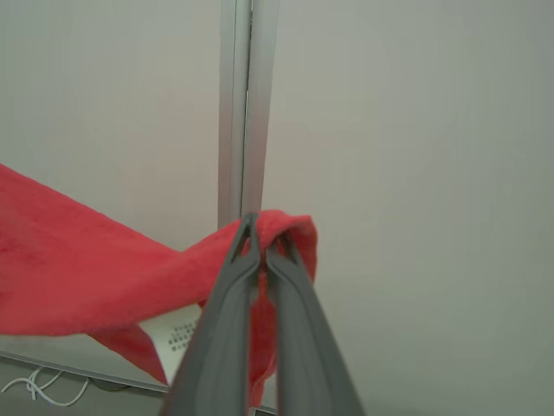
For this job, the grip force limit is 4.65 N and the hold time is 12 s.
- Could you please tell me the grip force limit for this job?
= 4.65 N
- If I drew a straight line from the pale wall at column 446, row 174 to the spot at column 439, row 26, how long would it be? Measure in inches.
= 8
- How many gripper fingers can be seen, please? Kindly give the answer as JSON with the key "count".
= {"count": 2}
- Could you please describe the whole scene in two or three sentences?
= A dark grey gripper reaches into view and pinches a piece of bright red fabric, which hangs off to the left with a white label showing. Behind it are pale, plain panels divided by a vertical metallic-looking strip. A white cable lies near the bottom left corner.
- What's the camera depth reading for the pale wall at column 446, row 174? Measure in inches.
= 16
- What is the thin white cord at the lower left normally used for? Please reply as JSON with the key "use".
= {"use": "carrying electrical power or data"}
